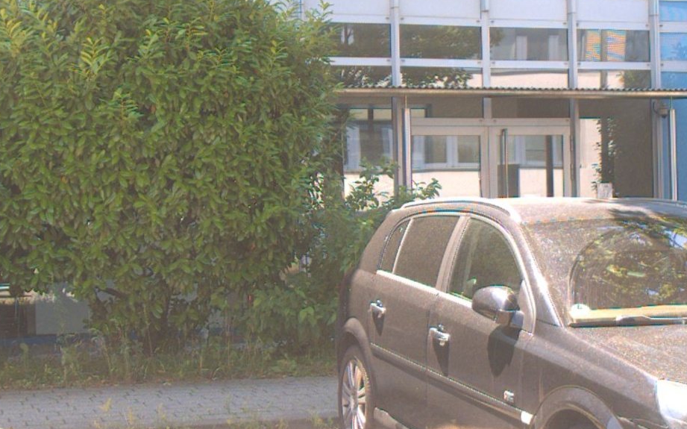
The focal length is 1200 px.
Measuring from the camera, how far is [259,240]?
10.1 metres

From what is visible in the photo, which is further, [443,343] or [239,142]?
[239,142]

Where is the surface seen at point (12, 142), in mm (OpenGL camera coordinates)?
(-2569, 531, -9375)

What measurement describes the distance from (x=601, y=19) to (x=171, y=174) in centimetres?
786

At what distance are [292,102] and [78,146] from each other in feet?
6.57

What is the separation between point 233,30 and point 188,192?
151 cm

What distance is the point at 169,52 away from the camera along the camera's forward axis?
9676 millimetres

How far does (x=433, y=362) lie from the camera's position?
5.95 meters

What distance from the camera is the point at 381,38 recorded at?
15937mm

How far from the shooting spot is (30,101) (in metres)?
9.24

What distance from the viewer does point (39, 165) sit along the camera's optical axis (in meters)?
9.30

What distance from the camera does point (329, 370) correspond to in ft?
32.6

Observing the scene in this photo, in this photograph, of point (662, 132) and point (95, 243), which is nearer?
point (95, 243)

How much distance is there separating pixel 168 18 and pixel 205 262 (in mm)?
1936

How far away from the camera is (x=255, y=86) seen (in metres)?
9.81

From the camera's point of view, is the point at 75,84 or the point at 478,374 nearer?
the point at 478,374

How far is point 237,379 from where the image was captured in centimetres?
966

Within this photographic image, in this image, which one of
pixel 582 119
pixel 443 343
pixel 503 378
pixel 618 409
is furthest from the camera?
pixel 582 119

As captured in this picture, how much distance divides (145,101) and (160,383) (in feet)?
6.92

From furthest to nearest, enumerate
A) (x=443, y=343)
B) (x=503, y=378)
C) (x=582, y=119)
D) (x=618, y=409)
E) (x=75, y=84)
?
(x=582, y=119), (x=75, y=84), (x=443, y=343), (x=503, y=378), (x=618, y=409)

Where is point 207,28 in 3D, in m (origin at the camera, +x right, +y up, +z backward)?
(-1.08, 1.40, -9.54)

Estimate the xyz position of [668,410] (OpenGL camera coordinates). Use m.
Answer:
(1.14, -0.65, -4.20)

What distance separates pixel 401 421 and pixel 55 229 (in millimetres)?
4163
